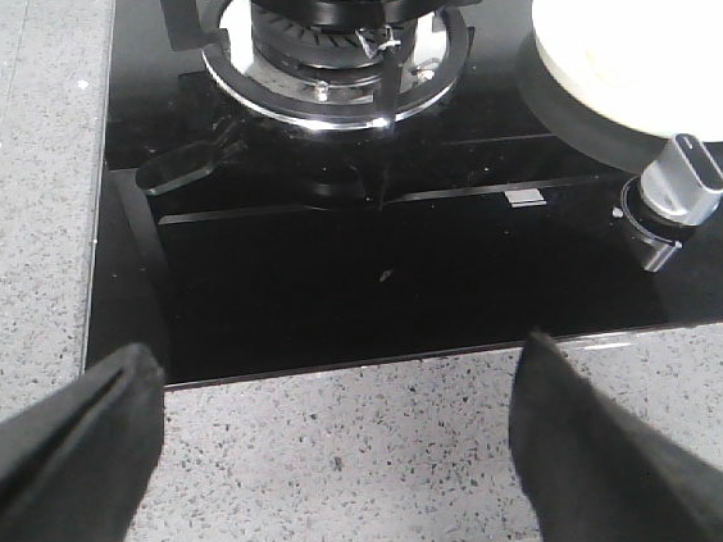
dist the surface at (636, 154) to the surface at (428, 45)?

6.0 inches

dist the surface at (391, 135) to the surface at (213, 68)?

4.7 inches

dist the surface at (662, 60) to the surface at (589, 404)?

16.3 inches

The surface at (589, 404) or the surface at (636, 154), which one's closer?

the surface at (589, 404)

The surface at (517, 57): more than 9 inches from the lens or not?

yes

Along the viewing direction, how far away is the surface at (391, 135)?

15.1 inches

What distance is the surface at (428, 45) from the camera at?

16.7 inches

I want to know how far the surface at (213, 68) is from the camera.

15.4 inches

